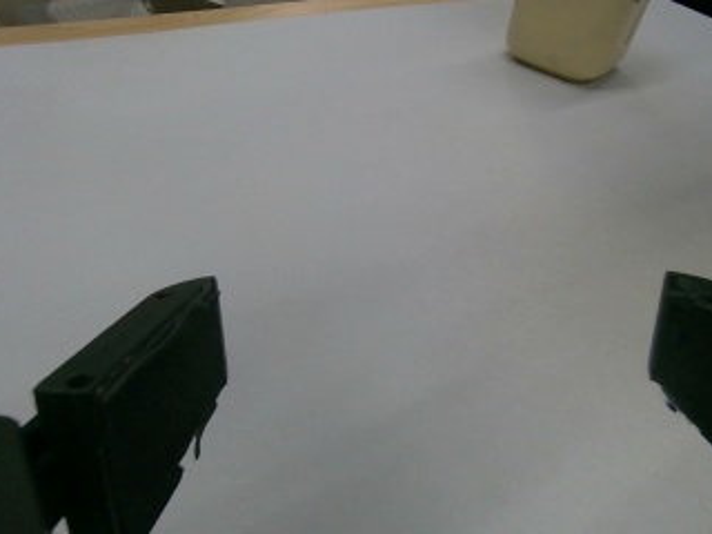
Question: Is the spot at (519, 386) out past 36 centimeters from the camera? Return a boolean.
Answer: false

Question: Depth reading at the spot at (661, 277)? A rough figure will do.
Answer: 22 centimeters

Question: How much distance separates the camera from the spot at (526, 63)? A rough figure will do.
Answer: 37 centimeters

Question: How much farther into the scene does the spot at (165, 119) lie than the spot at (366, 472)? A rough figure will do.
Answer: 14 centimeters

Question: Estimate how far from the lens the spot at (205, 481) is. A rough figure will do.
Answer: 15 centimeters

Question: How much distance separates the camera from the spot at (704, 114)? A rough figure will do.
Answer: 33 centimeters

